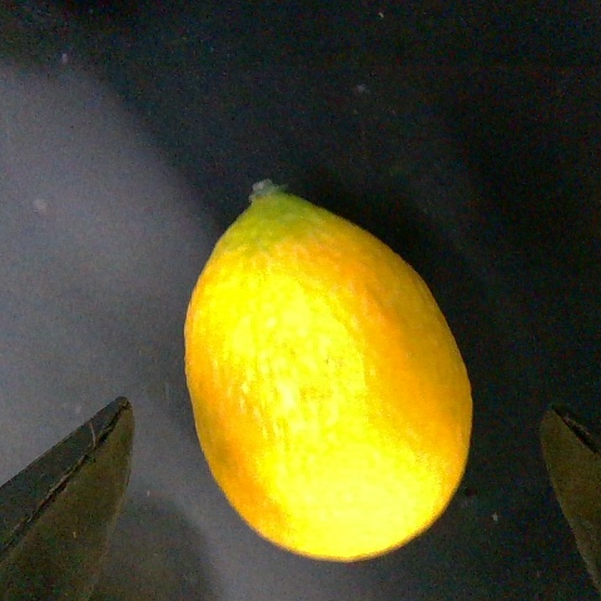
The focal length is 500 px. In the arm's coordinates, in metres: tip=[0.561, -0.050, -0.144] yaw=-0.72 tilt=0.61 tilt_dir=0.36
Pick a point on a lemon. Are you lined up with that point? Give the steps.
Lemon: pixel (327, 376)
Where the gripper would land if lowered straight down: (335, 418)
Gap right in the picture ≈ -0.005 m
Gap up in the picture ≈ 0.010 m
Picture right, in the arm's axes = (cos(yaw), sin(yaw)) = (cos(-0.72), sin(-0.72)) = (0.752, -0.659)
Picture up, in the arm's axes = (-sin(yaw), cos(yaw)) = (0.659, 0.752)
Move = gap right * picture right + gap up * picture up = -0.005 * (0.752, -0.659) + 0.010 * (0.659, 0.752) = (0.003, 0.011) m
Target = tip + move = (0.561, -0.050) + (0.003, 0.011) = (0.564, -0.039) m
Length of the move = sqrt(0.003^2 + 0.011^2) = 0.011 m
Lined up (within 0.02 m)? 0.011 < 0.02, so yes
